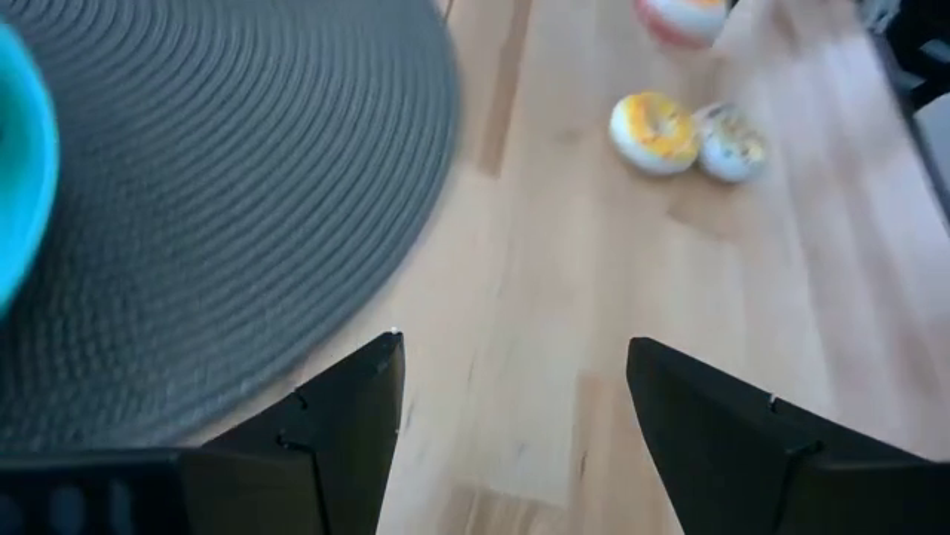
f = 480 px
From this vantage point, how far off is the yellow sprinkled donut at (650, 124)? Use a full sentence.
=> Seen from the camera, the yellow sprinkled donut at (650, 124) lies at a depth of 0.244 meters.
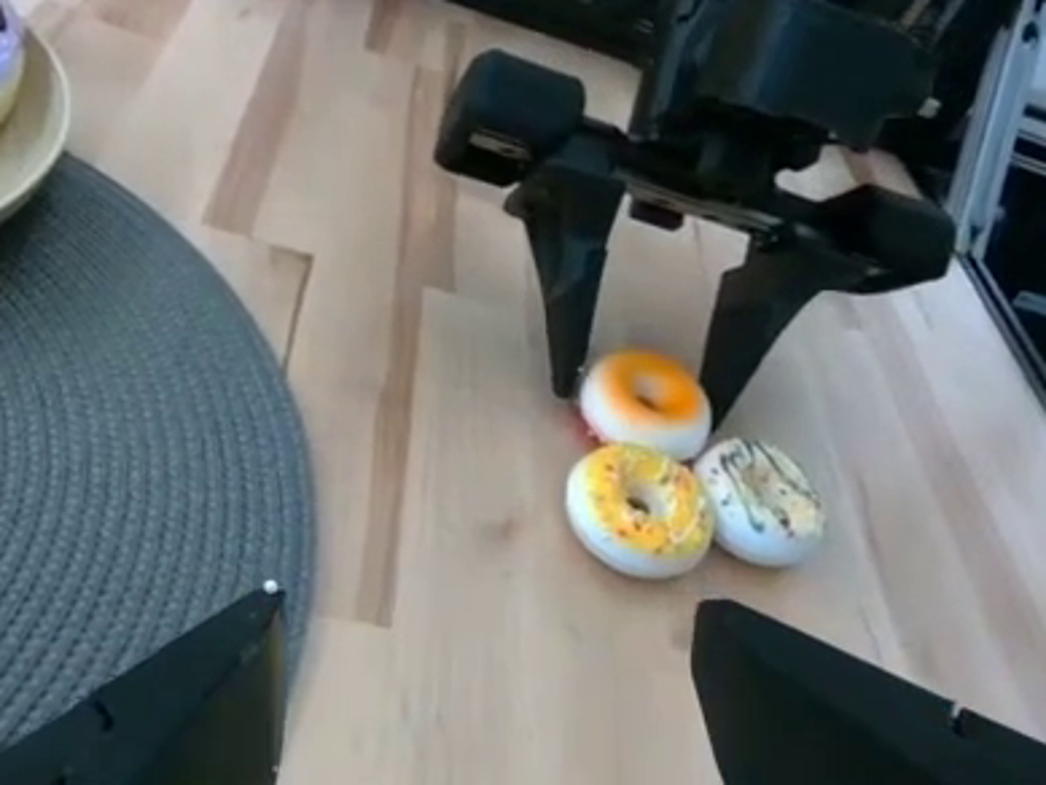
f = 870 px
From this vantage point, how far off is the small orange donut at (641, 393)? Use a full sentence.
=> Seen from the camera, the small orange donut at (641, 393) lies at a depth of 0.315 meters.
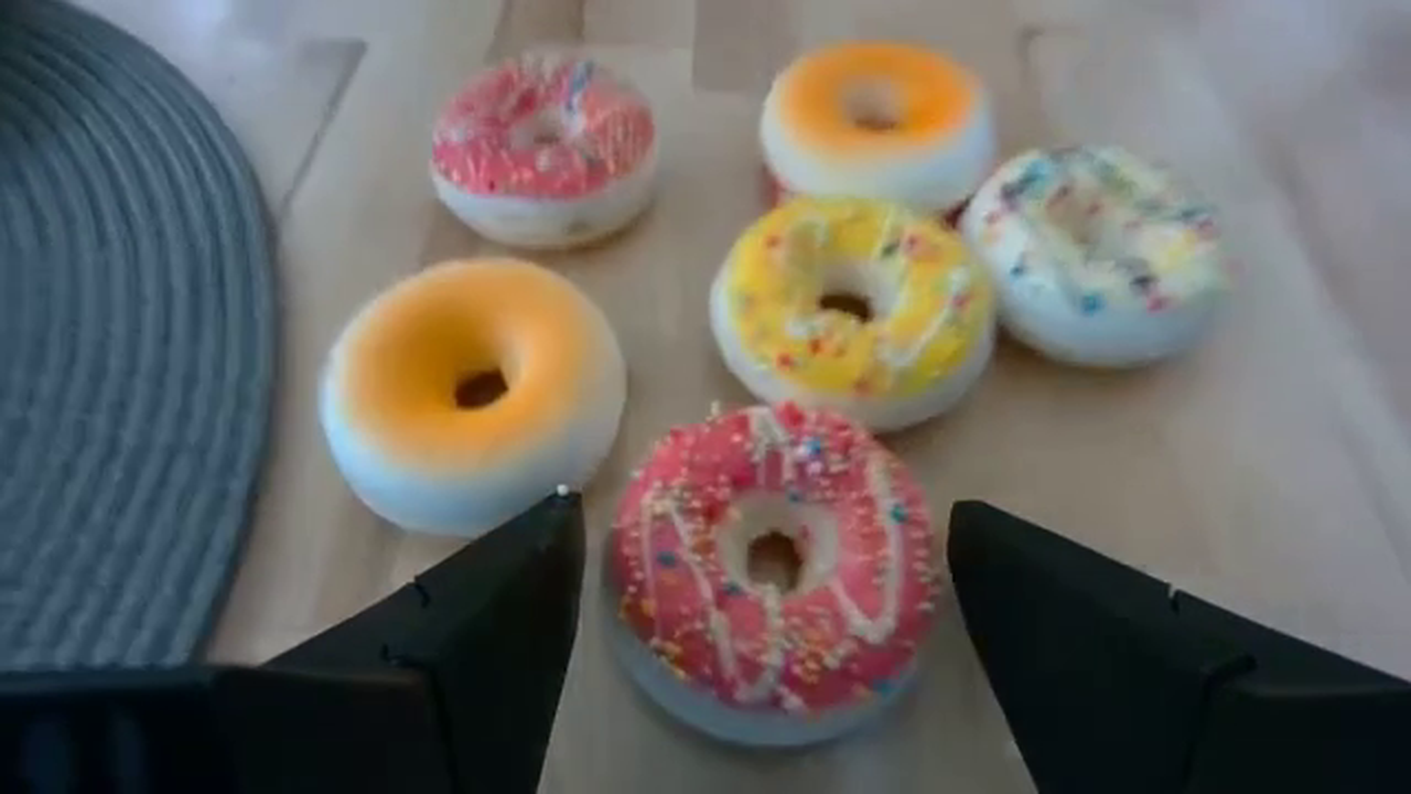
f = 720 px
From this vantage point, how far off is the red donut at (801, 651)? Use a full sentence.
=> Seen from the camera, the red donut at (801, 651) lies at a depth of 0.091 meters.
